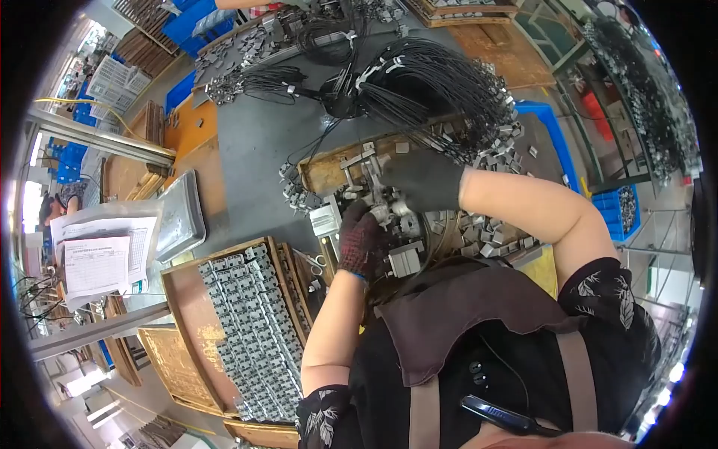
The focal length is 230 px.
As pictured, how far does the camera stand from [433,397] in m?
0.163

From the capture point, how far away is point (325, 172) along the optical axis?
1.850 feet

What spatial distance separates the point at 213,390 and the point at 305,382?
0.510 meters

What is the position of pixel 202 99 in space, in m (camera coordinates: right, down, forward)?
(-0.603, -0.494, 0.615)

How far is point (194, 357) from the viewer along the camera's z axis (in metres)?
0.494

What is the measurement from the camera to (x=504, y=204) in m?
0.258

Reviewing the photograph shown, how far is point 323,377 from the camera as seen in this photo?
30.6 centimetres

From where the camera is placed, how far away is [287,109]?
1.876 feet

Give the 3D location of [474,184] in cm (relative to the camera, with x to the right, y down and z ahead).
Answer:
(14.7, -5.8, 26.7)

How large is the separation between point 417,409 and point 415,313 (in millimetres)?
116

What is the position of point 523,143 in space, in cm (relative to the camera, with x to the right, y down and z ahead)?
(51.1, -26.8, 54.7)

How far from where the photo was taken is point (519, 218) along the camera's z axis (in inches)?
10.04

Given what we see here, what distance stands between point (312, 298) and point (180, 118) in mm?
909

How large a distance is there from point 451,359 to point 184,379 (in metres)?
1.178

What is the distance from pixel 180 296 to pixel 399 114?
29.50 inches

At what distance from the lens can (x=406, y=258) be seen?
478mm

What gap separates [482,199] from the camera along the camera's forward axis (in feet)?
0.863

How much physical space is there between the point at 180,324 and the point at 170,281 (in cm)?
13.7
